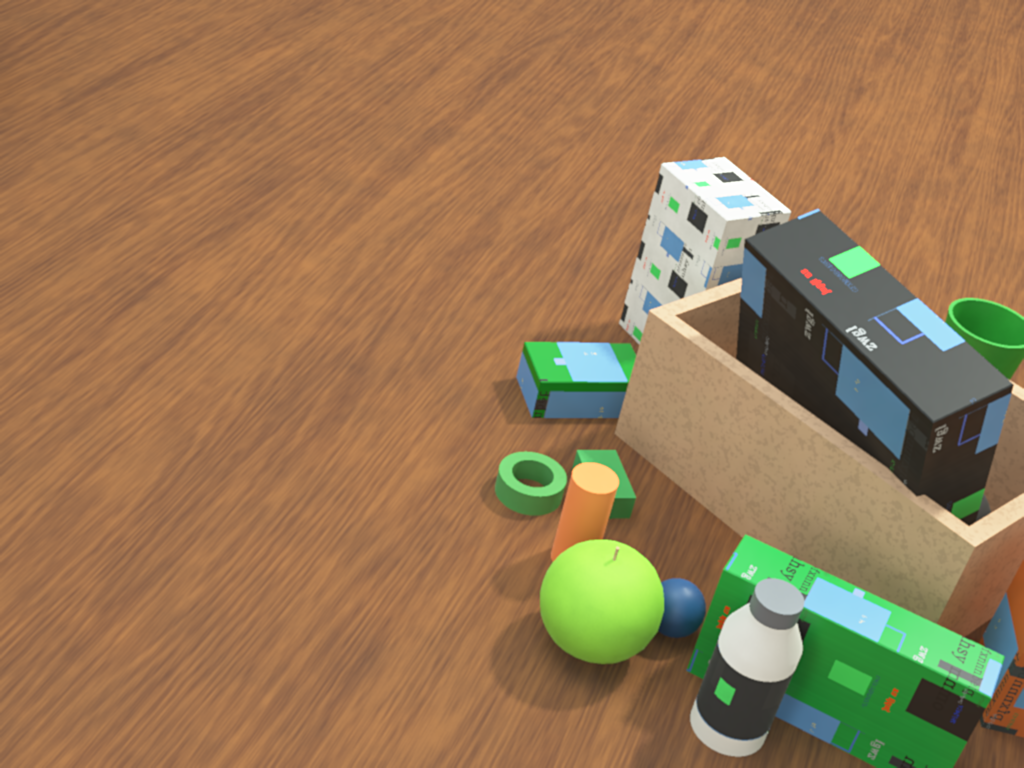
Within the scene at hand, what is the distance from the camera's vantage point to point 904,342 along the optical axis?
0.92m

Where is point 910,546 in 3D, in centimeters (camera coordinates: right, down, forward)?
(26.7, 10.9, 93.3)

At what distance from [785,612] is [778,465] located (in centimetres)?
20.3

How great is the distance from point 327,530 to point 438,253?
40.6 centimetres

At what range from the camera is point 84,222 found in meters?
1.24

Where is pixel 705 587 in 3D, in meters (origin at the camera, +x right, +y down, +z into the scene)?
(0.138, 0.146, 0.997)

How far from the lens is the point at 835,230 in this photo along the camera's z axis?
100.6 cm

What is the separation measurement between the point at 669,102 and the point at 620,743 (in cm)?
101.2

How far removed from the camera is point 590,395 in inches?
44.19

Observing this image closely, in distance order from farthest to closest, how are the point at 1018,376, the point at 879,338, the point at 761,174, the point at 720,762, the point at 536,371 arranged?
the point at 761,174
the point at 1018,376
the point at 536,371
the point at 879,338
the point at 720,762

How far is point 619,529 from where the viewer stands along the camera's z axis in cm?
103.1

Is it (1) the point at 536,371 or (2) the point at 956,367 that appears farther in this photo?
(1) the point at 536,371

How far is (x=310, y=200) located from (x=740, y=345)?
480 millimetres

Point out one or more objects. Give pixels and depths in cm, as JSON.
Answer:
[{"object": "box", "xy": [870, 360], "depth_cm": 91.4}]

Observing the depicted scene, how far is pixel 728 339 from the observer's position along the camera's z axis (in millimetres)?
1137

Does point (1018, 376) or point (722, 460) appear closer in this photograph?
point (722, 460)

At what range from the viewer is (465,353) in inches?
46.51

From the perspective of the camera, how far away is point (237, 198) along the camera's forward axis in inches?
52.10
